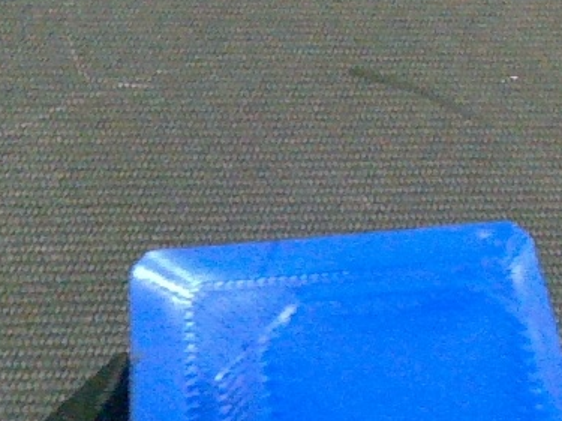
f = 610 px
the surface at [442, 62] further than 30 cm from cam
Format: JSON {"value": false}
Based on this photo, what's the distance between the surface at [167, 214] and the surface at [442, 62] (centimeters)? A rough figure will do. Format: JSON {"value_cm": 9}
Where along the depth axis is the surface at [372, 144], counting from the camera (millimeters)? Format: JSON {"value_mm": 151}
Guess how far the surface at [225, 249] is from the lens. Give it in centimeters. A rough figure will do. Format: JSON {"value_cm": 7}
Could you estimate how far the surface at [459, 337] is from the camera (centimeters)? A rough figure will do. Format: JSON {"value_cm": 7}
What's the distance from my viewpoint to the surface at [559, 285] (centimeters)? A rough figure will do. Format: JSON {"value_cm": 13}
